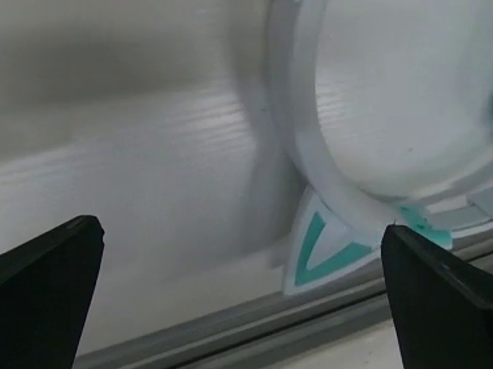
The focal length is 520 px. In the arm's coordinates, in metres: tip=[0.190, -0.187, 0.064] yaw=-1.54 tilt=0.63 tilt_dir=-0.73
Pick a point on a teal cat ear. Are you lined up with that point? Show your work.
Teal cat ear: at (328, 251)
Where the gripper would land if lowered vertically: (177, 160)
Gap right in the image ≈ 0.057 m
Gap up in the image ≈ -0.044 m
Image right, in the arm's axes = (cos(yaw), sin(yaw)) = (cos(-1.54), sin(-1.54)) = (0.031, -1.000)
Image up, in the arm's axes = (-sin(yaw), cos(yaw)) = (1.000, 0.031)
Move = gap right × image right + gap up × image up = 0.057 × (0.031, -1.000) + (-0.044) × (1.000, 0.031) = (-0.042, -0.058) m
Goal = tip + move = (0.190, -0.187) + (-0.042, -0.058) = (0.148, -0.245) m
Distance to move = √((-0.042)² + (-0.058)²) = 0.072 m
Lined up (within 0.02 m)? 0.072 ≥ 0.02, so no
